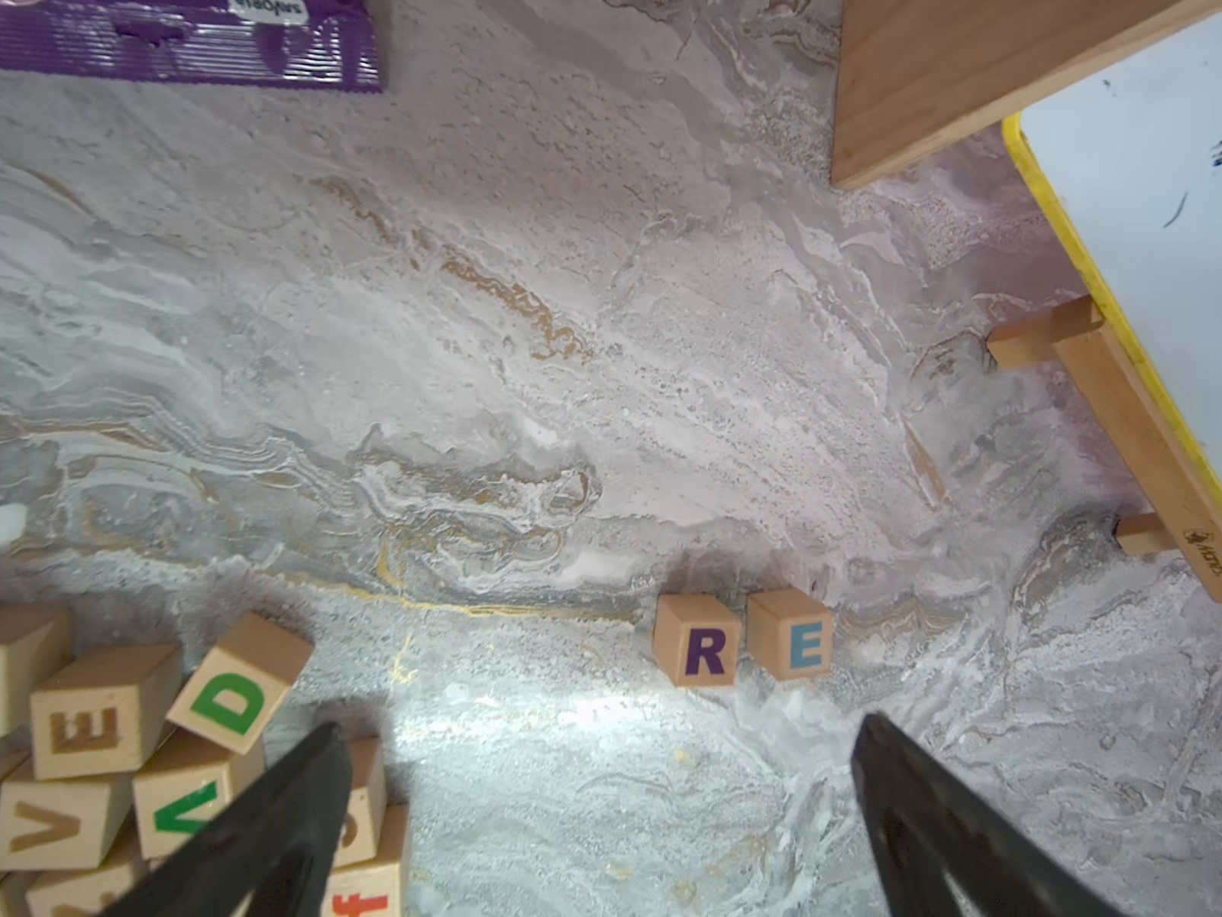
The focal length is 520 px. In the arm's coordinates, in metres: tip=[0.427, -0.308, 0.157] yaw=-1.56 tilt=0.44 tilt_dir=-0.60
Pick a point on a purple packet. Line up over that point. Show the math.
Purple packet: pixel (138, 40)
Where the gripper would land: (521, 537)
Offset right in the picture: about -0.124 m
Offset up in the picture: about 0.169 m
Picture right, in the arm's axes = (cos(yaw), sin(yaw)) = (cos(-1.56), sin(-1.56)) = (0.011, -1.000)
Picture up, in the arm's axes = (-sin(yaw), cos(yaw)) = (1.000, 0.011)
Move = offset right * picture right + offset up * picture up = -0.124 * (0.011, -1.000) + 0.169 * (1.000, 0.011) = (0.168, 0.126) m
Goal = tip + move = (0.427, -0.308) + (0.168, 0.126) = (0.595, -0.182) m
Distance to move = sqrt(0.168^2 + 0.126^2) = 0.210 m
Lined up already (within 0.02 m)? 0.210 >= 0.02, so no
